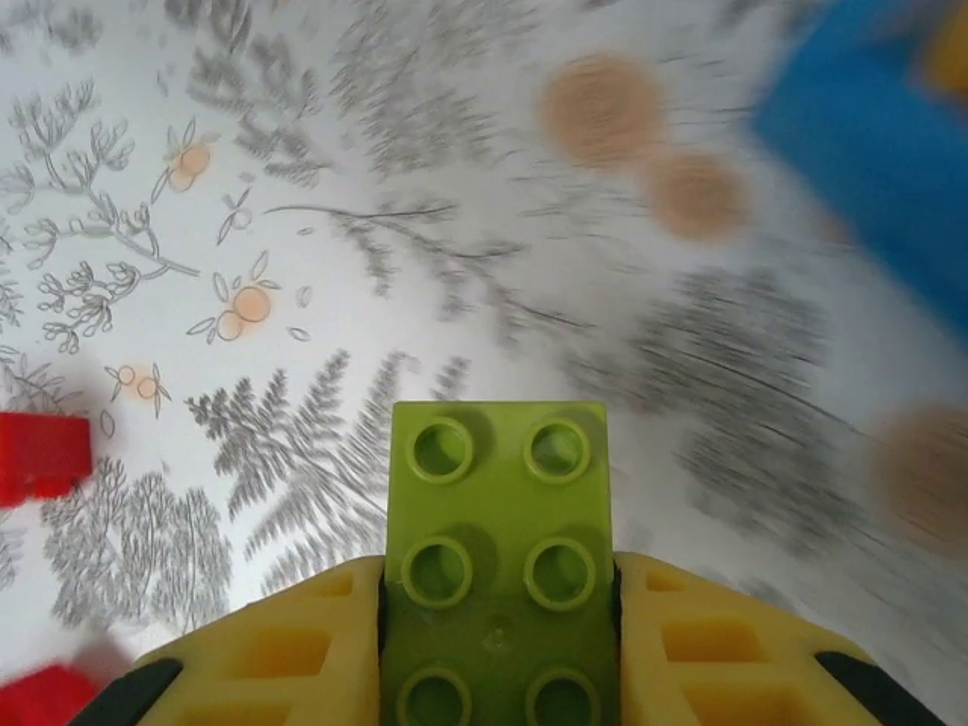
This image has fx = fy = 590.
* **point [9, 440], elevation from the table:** 29 mm
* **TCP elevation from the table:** 80 mm
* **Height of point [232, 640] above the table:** 112 mm
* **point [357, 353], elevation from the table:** 0 mm
